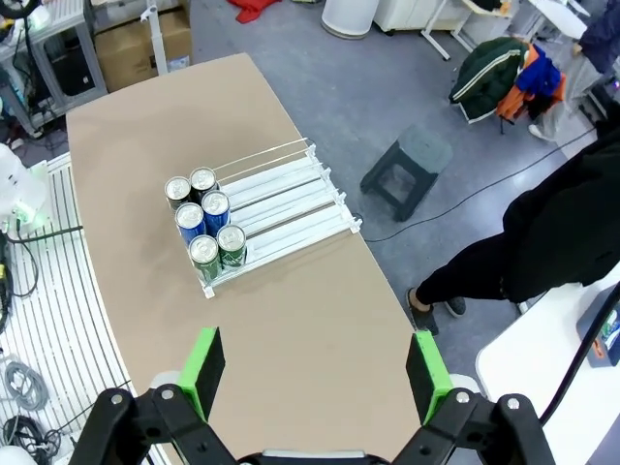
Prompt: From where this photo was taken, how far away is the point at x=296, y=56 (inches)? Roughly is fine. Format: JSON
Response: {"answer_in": 87}

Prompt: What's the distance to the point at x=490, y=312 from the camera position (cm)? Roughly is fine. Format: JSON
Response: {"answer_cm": 181}

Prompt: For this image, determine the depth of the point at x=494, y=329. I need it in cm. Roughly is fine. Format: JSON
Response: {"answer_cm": 178}

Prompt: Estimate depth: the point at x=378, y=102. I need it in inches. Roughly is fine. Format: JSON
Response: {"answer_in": 86}

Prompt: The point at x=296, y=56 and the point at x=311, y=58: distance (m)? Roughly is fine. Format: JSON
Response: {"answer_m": 0.10}

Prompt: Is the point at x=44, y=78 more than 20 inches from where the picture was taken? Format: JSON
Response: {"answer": true}

